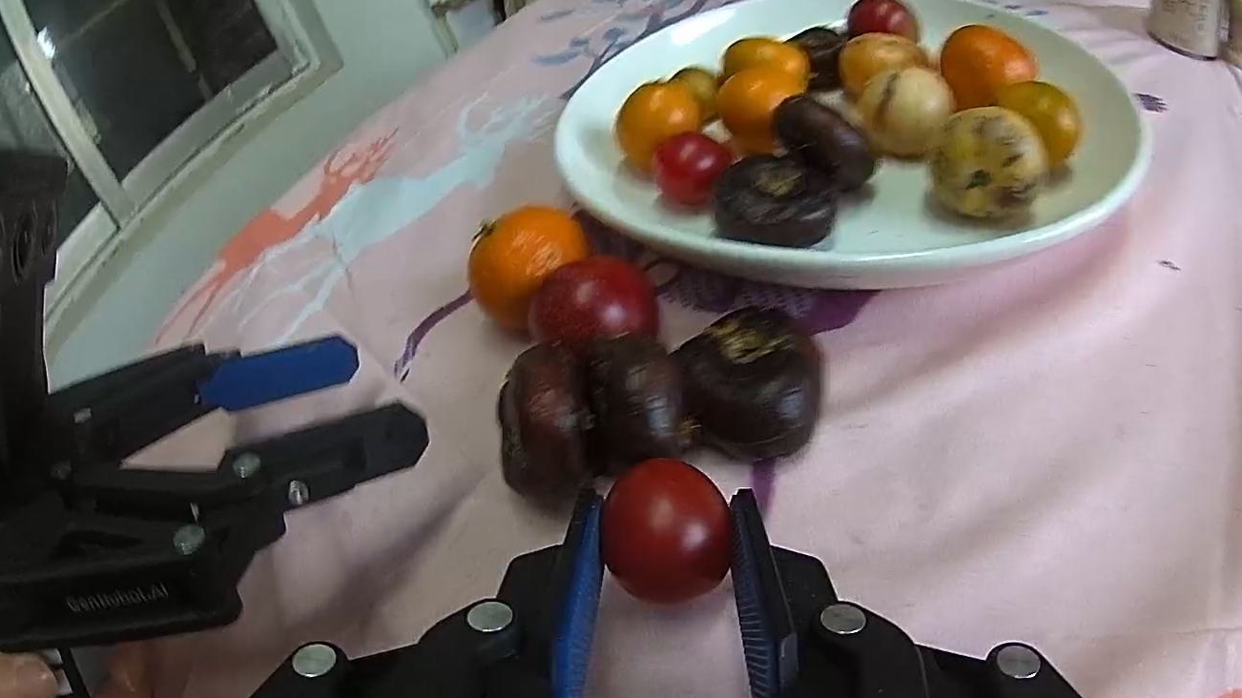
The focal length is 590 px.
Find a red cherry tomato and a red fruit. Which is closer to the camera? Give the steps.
Red cherry tomato: at (667, 524), depth ≈ 10.8 cm
Red fruit: at (598, 297), depth ≈ 16.6 cm
Depths: 10.8 < 16.6
Answer: red cherry tomato
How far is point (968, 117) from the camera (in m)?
0.162
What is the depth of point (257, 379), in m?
0.166
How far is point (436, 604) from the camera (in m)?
0.145
